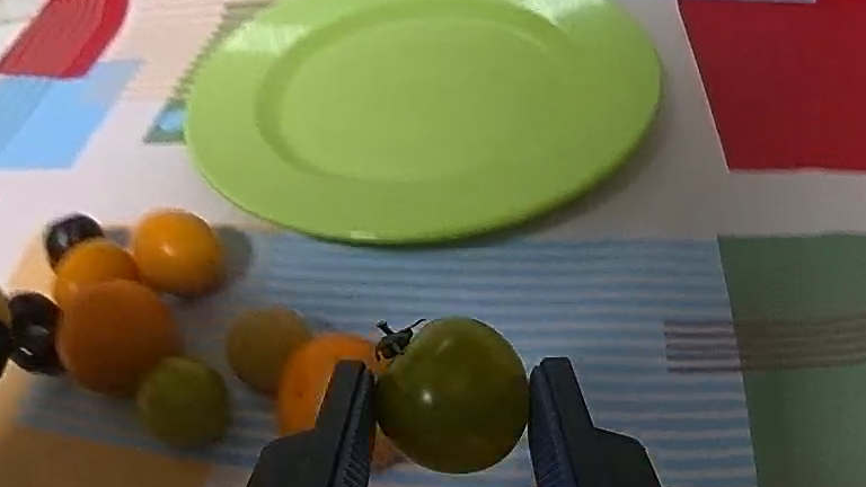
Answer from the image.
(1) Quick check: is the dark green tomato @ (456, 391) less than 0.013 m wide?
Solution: No
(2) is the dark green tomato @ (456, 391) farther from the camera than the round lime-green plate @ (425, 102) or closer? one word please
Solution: Closer
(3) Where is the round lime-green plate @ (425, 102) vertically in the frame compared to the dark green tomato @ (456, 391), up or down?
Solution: Up
